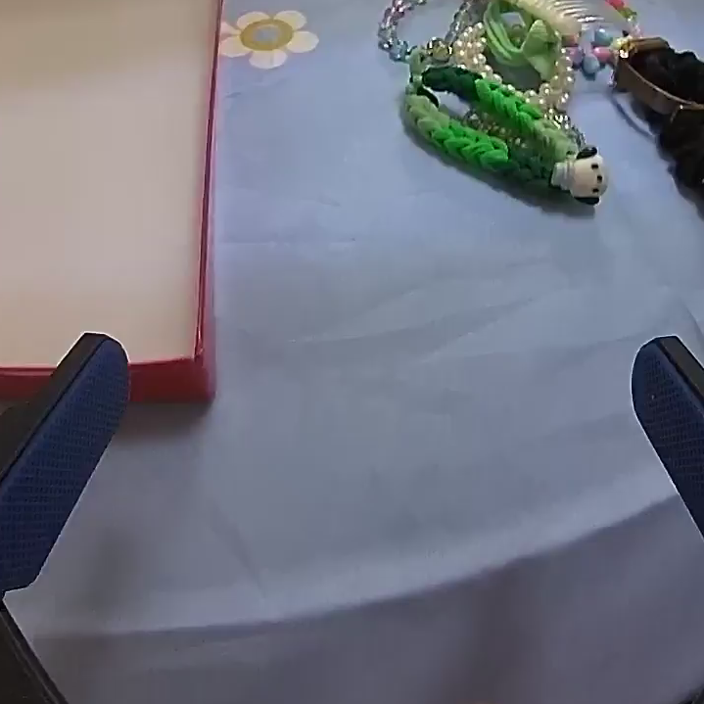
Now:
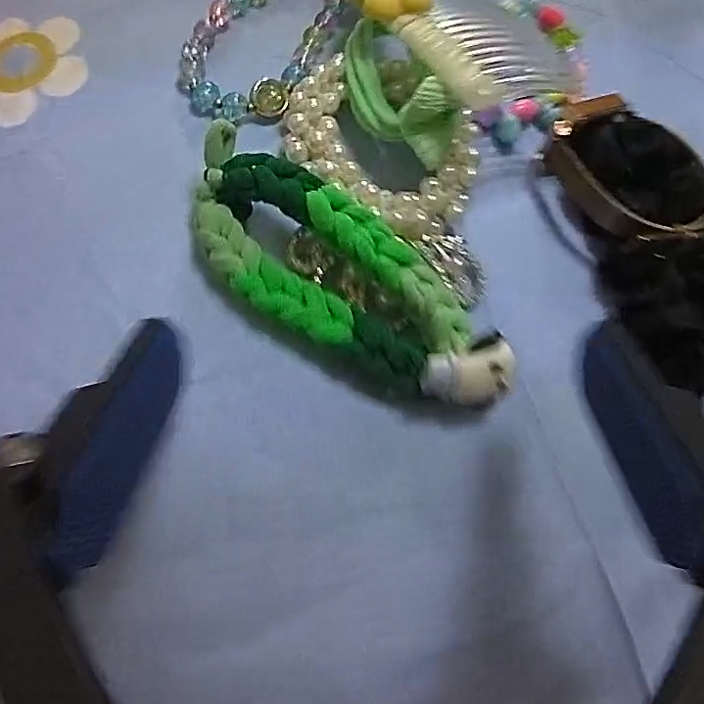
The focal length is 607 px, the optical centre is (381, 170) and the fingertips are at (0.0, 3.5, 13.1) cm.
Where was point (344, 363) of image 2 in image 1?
[503, 178]
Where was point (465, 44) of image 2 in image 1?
[558, 5]
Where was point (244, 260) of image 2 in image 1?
[439, 122]
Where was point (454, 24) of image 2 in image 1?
out of view
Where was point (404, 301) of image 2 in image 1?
[537, 139]
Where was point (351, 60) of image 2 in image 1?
[487, 23]
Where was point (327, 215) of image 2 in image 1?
[488, 92]
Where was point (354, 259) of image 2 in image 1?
[505, 118]
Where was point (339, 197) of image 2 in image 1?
[493, 83]
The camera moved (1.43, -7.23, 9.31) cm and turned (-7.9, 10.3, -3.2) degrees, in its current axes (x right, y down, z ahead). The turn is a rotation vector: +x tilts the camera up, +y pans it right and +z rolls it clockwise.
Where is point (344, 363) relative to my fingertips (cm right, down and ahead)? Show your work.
Match in image 1: (503, 178)
Lens distortion: small
Without the rotation = (503, 178) rotated by (7.9, -10.3, 3.2) degrees = (394, 98)
Shift in y = 98 - 363 = -265 px
Pixels from centre = 98 - 170 = -72 px
Depth = (focal length × move down - pixels from centre × move ahead) / shift = (607 × (-7.23) - (-72) × 9.31) / (-265) = (-4388.61 - (-670.32)) / (-265) = -3718.29 / (-265) = 14.0 cm
Right of the camera ≈ -0.9 cm
Down from the camera ≈ 4.6 cm
Offset = (right, down, depth) - fingertips = (-0.9, 4.6, 14.0) - (0.0, 3.5, 13.1) = (-0.9, 1.1, 0.9) cm
Between the fingers? maybe
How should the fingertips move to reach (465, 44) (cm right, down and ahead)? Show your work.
Match in image 1: (558, 5)
Lens distortion: too large to triangulate
Estimated depth ≈ 16.2 cm
Right of the camera = (x - centre x) × depth / focal length = (465 - 381) × 16.2 / 607 = 2.2 cm
Down from the camera = (y - centre y) × depth / focal length = (44 - 170) × 16.2 / 607 = -3.4 cm
Offset = (right, down, depth) - fingertips = (2.2, -3.4, 16.2) - (0.0, 3.5, 13.1) = (2.2, -6.9, 3.1) cm
Between the fingers? no
